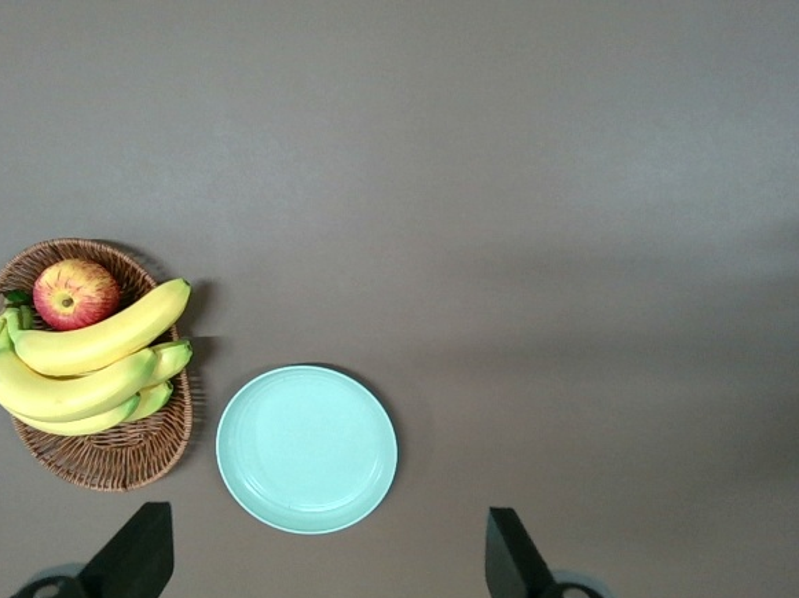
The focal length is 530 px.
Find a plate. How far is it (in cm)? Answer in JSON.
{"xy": [307, 450], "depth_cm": 60.2}
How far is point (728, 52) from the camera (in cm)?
50.1
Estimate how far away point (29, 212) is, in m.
0.563
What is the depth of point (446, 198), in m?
0.541
